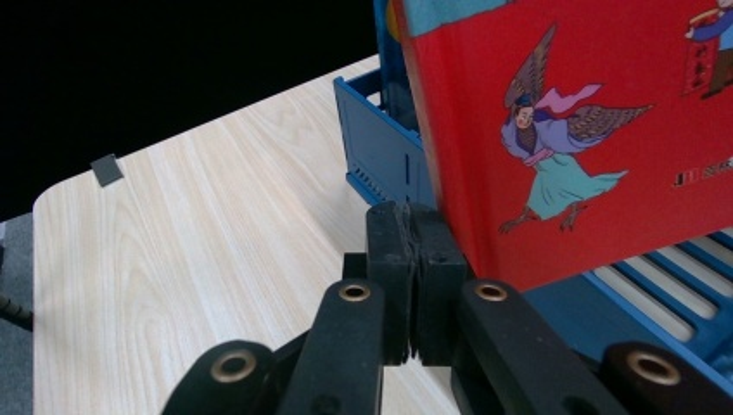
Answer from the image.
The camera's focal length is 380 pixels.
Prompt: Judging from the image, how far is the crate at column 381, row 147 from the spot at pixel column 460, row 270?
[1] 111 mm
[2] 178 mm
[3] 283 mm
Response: 2

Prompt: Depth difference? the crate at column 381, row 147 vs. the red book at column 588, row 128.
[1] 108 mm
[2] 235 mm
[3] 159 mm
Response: 3

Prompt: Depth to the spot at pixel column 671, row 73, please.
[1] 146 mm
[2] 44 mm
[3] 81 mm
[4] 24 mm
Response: 3

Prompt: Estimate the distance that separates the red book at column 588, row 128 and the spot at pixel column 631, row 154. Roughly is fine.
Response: 14 mm

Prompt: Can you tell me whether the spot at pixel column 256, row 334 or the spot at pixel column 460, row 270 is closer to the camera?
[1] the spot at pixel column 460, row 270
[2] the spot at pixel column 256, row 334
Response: 1

